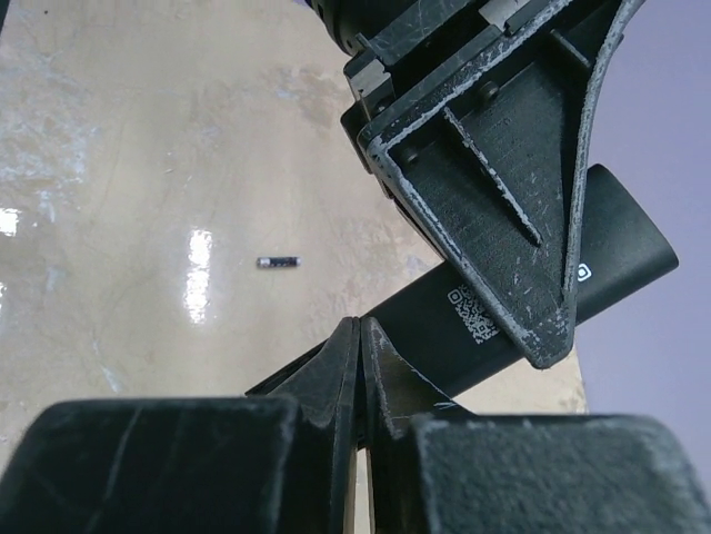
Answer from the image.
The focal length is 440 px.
The spot at <26, 57> sits deeper in the scene than the spot at <564, 257>, by 25 cm.
Along the depth axis, the spot at <680, 366> lies beyond the spot at <409, 181> by 39 cm.
Of the spot at <624, 98> and the spot at <72, 165>, the lower depth value goes to the spot at <72, 165>.
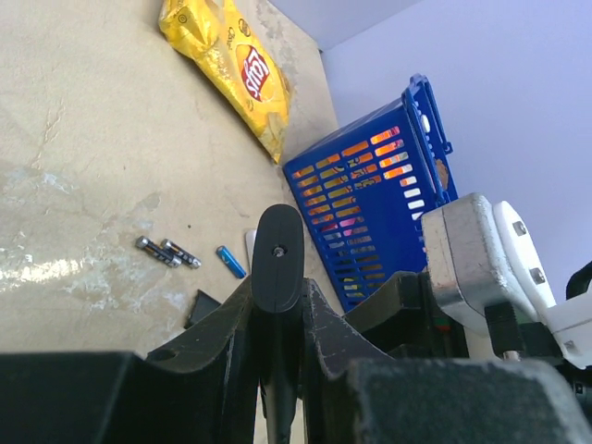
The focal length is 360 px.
The spot at <302, 62> sits deeper in the scene than the spot at <387, 258>, by 19 cm.
Along the depth axis, the spot at <398, 119> lies beyond the spot at <470, 408> by 40 cm.
Of the spot at <339, 74> and the spot at <136, 202>, the lower depth value goes to the spot at <136, 202>.
